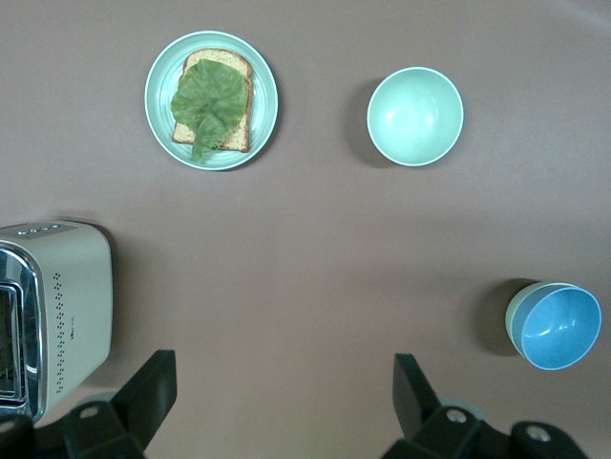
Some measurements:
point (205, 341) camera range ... 0.63 m
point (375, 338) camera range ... 0.63 m
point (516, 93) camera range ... 0.56 m
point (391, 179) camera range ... 0.59 m
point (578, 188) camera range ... 0.58 m
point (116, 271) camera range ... 0.62 m
